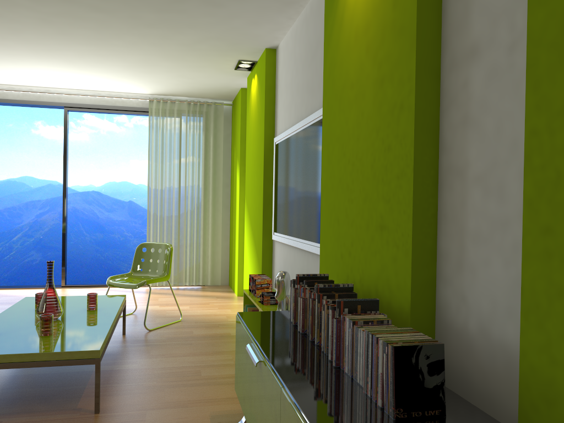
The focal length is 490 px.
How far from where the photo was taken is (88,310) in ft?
11.9

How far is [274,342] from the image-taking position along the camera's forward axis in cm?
201

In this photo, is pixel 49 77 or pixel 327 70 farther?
pixel 49 77

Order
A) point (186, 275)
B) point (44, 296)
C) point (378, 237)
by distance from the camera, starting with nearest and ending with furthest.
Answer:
point (378, 237), point (44, 296), point (186, 275)

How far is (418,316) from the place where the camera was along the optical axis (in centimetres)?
179

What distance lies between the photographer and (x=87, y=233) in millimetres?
12392

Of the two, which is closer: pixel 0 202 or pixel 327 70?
pixel 327 70

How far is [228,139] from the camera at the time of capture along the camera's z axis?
23.0 ft

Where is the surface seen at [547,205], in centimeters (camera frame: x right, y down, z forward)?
(62, -1, 115)

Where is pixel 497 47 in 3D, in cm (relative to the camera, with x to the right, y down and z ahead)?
(66, -50, 149)

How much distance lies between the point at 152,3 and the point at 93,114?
9.62 metres

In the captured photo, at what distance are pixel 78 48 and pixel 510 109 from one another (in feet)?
14.5

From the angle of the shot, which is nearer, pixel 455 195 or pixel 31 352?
pixel 455 195

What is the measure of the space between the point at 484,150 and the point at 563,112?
437 mm

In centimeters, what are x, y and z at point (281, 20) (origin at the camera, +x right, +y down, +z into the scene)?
(-1, -153, 390)

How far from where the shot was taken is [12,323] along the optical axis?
3209mm

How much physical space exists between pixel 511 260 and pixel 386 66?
983mm

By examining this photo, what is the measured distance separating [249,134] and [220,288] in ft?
7.86

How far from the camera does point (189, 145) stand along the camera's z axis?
6.79 meters

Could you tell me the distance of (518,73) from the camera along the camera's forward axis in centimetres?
140

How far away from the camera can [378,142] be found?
208 cm

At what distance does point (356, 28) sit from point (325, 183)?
846 millimetres

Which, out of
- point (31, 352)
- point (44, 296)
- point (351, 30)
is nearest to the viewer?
point (351, 30)
